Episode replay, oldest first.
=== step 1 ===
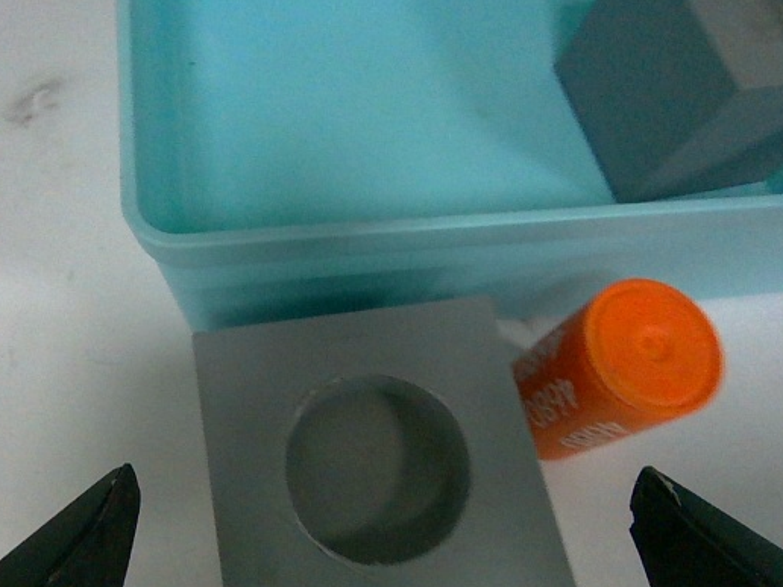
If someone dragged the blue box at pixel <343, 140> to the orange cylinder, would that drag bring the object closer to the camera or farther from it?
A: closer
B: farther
A: closer

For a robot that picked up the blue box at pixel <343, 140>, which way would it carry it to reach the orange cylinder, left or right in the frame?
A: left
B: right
B: right

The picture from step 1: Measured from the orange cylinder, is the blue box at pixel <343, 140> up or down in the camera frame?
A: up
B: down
A: up

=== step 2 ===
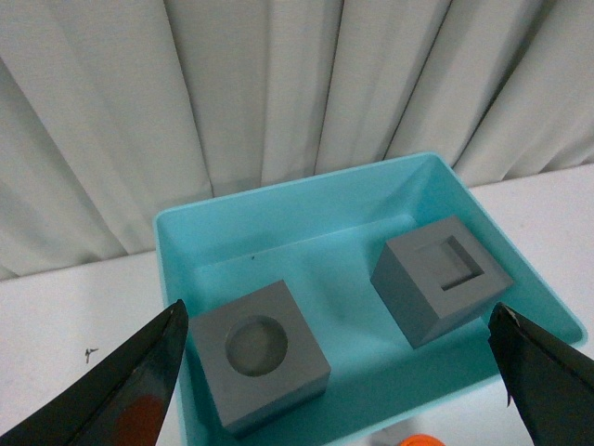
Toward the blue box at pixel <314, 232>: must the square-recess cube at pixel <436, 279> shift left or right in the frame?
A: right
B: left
B: left

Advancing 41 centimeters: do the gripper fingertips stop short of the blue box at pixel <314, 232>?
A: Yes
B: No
B: No

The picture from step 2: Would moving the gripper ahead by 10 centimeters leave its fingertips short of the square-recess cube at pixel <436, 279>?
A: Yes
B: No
A: Yes

